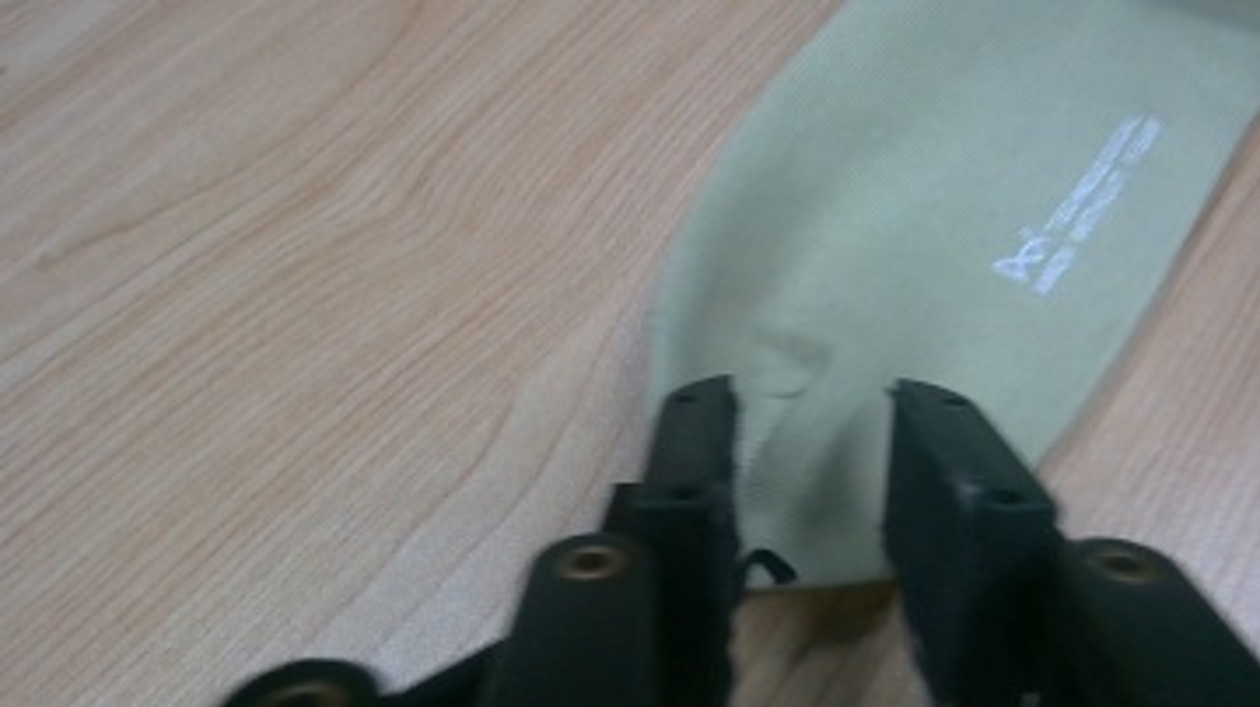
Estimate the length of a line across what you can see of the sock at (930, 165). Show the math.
Actual size ≈ 7.4 cm
Edges: (795, 60), (1135, 324)
Size in the image = √((1135 − 795)² + (324 − 60)²) = 430 px
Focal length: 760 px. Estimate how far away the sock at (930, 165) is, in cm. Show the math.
Distance from the camera = focal length × actual size / size in the image = 760 × 7.4 / 430 = 13.1 cm
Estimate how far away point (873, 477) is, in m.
0.101
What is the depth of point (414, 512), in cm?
11.9
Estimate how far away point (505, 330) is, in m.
0.132
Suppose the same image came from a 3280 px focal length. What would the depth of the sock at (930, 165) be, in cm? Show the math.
Distance from the camera = focal length × actual size / size in the image = 3280 × 7.4 / 430 = 56.4 cm
